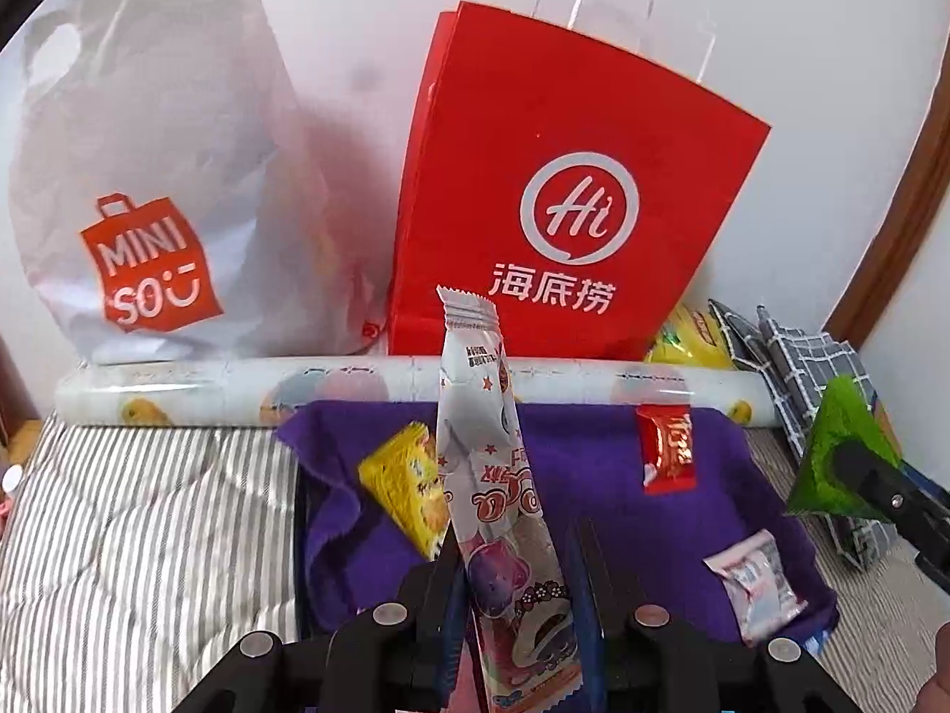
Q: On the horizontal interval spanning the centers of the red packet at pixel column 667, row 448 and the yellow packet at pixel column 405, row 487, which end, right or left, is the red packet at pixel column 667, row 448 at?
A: right
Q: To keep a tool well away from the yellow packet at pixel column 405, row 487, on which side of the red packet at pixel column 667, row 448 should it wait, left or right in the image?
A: right
